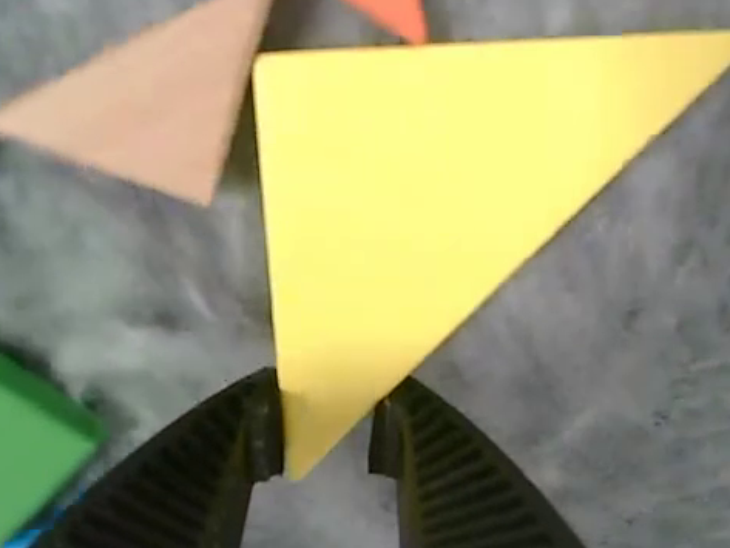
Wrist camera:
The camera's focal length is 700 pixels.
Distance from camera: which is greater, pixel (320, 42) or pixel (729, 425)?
pixel (729, 425)
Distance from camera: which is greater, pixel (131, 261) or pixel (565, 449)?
pixel (565, 449)
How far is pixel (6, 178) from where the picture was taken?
about 11.5 centimeters
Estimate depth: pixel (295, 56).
about 10.5 centimeters
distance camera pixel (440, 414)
about 11.2 centimeters
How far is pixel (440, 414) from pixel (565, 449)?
about 5.3 centimeters
